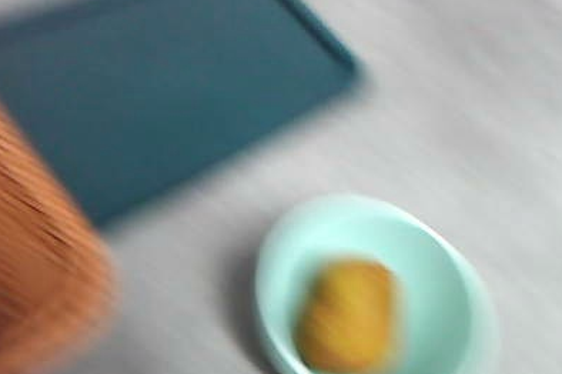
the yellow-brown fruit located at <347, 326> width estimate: 0.048 metres.
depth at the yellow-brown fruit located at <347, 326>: 0.324 metres.
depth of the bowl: 0.355 metres.
